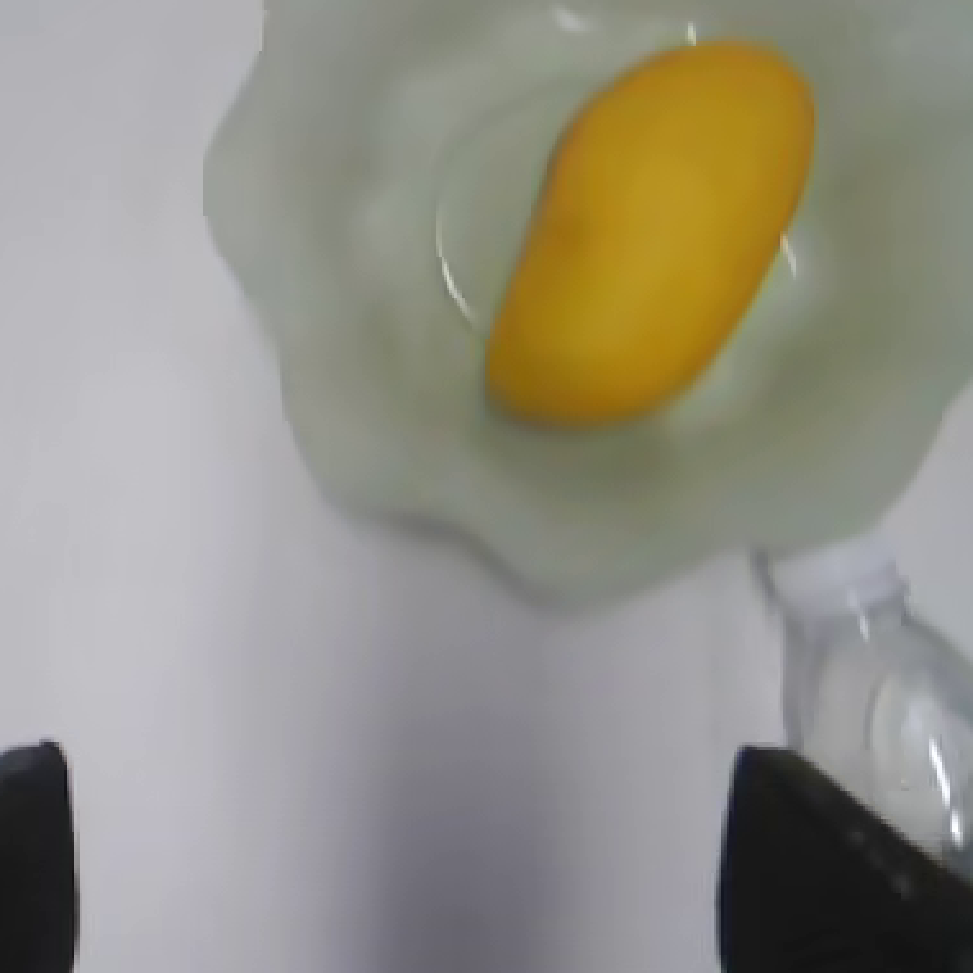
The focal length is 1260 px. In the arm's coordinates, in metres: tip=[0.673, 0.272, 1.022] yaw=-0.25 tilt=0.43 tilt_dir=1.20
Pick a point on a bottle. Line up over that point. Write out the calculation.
Bottle: pixel (889, 709)
Going straight down, the gripper lands at: (335, 673)
Offset right in the picture ≈ 0.141 m
Offset up in the picture ≈ -0.005 m
Picture right, in the arm's axes = (cos(yaw), sin(yaw)) = (cos(-0.25), sin(-0.25)) = (0.969, -0.247)
Picture up, in the arm's axes = (-sin(yaw), cos(yaw)) = (0.247, 0.969)
Move = offset right · picture right + offset up · picture up = 0.141 · (0.969, -0.247) + (-0.005) · (0.247, 0.969) = (0.135, -0.040) m
New position = tip + move = (0.673, 0.272) + (0.135, -0.040) = (0.808, 0.232) m
Distance to move = √(0.135² + (-0.040)²) = 0.141 m
Lined up already (within 0.02 m)? 0.141 ≥ 0.02, so no
